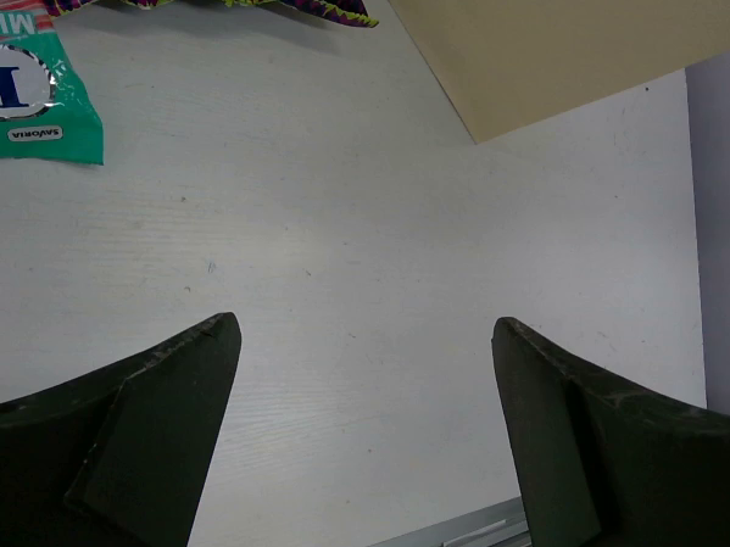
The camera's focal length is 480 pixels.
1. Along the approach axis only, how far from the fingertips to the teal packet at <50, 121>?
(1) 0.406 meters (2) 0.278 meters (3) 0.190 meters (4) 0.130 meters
4
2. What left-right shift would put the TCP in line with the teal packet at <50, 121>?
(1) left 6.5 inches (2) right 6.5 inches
1
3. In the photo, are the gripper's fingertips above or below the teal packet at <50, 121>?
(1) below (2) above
1
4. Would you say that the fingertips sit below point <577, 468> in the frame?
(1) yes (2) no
2
